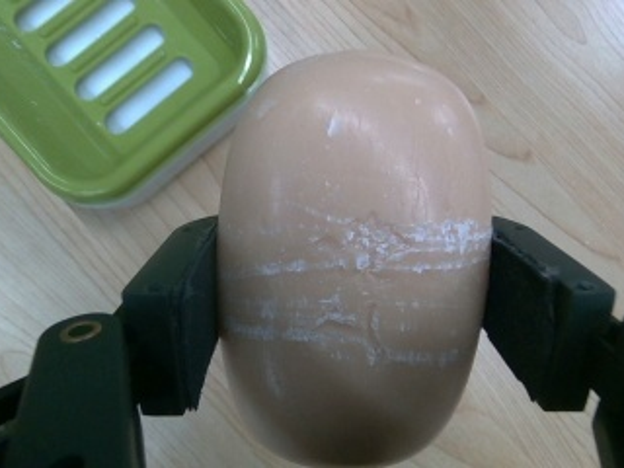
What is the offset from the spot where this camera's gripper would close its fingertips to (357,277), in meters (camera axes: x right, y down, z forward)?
(-0.004, 0.002, -0.034)

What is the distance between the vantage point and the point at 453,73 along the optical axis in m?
0.188

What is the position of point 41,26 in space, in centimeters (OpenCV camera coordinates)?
(-10.5, -8.1, 16.8)

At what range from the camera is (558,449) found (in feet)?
0.615

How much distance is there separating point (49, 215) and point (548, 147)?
0.718 feet

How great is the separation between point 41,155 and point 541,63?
8.18 inches

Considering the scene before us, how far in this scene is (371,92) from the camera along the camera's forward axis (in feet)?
0.259

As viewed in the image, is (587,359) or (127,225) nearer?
(587,359)

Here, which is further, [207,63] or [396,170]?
[207,63]

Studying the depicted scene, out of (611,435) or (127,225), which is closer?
(611,435)

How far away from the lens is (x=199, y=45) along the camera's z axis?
0.560 ft

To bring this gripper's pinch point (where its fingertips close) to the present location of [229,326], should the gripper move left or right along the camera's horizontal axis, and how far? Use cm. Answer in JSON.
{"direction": "left", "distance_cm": 2.9}

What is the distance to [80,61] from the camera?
0.554 feet

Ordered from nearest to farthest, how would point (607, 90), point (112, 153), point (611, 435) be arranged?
1. point (611, 435)
2. point (112, 153)
3. point (607, 90)

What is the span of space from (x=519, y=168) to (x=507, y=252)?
126mm

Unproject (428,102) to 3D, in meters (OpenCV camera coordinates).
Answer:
(0.022, -0.025, 0.080)

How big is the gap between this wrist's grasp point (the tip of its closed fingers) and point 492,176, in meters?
0.109

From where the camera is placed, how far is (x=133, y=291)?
0.068m

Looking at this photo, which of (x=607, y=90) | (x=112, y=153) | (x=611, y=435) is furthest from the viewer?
(x=607, y=90)

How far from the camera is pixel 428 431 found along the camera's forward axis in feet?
0.280

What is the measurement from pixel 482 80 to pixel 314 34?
78 mm

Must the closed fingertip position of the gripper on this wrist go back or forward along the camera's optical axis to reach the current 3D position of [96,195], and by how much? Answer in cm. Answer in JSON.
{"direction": "forward", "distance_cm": 3.2}

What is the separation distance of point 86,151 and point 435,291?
14.4 cm

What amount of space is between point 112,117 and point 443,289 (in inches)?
5.84

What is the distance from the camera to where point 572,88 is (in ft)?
0.626

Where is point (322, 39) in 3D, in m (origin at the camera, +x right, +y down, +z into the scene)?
(0.005, -0.085, 0.185)

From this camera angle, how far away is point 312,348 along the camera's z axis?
3.13 inches
